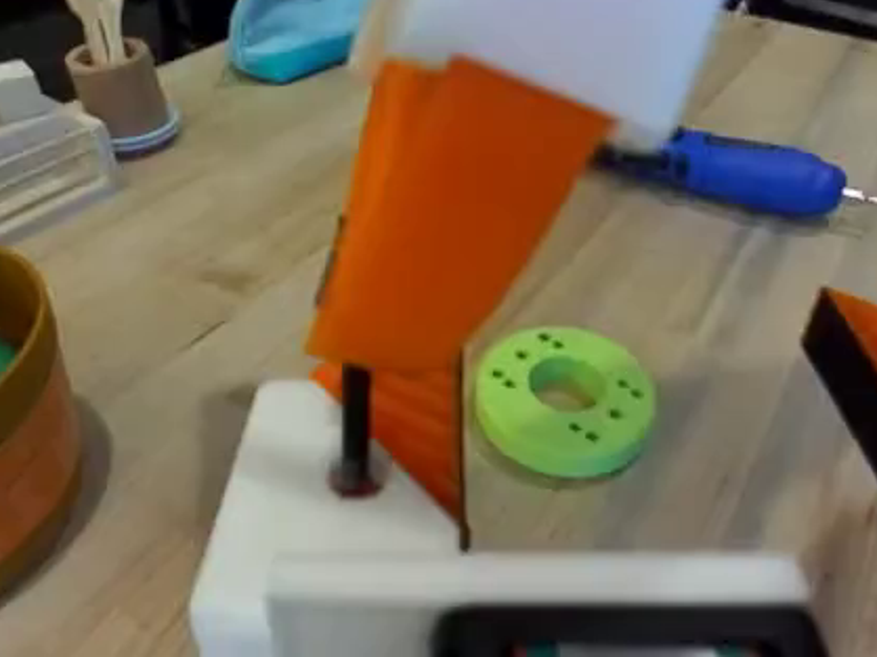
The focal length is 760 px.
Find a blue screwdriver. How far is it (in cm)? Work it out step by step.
Pixel: (764, 177)
Edges: (734, 204), (746, 140)
Apparent size = √((746 − 734)² + (204 − 140)²) = 65 px
True size ≈ 4.4 cm
Distance from the camera = focal length × true size / apparent size = 760 × 4.4 / 65 = 51.4 cm
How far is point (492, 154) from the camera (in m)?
0.08
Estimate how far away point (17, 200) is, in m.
0.49
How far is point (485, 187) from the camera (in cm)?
8.4
